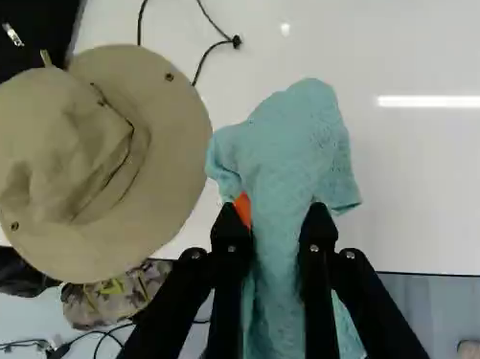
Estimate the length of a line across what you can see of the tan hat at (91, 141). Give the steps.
Actual span ≈ 23.7 cm
Edges: (57, 69), (145, 257)
Apparent span = √((145 - 57)² + (257 - 69)²) = 208 px
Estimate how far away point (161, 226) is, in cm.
26.5
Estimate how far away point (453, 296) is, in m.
0.88
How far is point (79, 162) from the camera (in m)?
0.23
